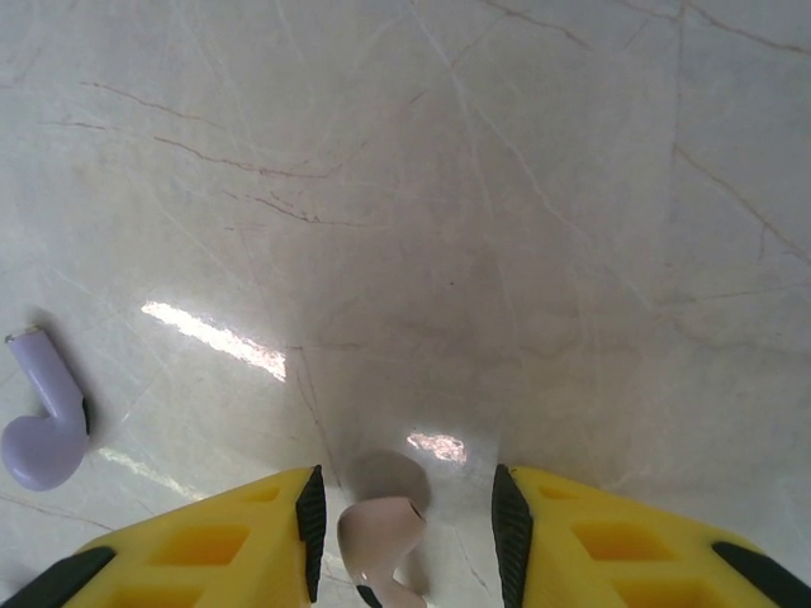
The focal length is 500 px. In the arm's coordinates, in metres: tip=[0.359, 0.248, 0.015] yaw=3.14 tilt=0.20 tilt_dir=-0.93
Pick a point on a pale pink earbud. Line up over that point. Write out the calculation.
Pale pink earbud: at (379, 542)
Where the gripper would land: (407, 493)
Error right in the picture ≈ -0.004 m
Error up in the picture ≈ -0.006 m
Picture right, in the arm's axes = (cos(yaw), sin(yaw)) = (cos(3.14), sin(3.14)) = (-1.000, 0.002)
Picture up, in the arm's axes = (-sin(yaw), cos(yaw)) = (-0.002, -1.000)
Move = error right × picture right + error up × picture up = -0.004 × (-1.000, 0.002) + (-0.006) × (-0.002, -1.000) = (0.004, 0.006) m
Target = tip + move = (0.359, 0.248) + (0.004, 0.006) = (0.363, 0.254) m
Distance to move = √(0.004² + 0.006²) = 0.007 m
Lined up before moving (within 0.02 m)? 0.007 < 0.02, so yes
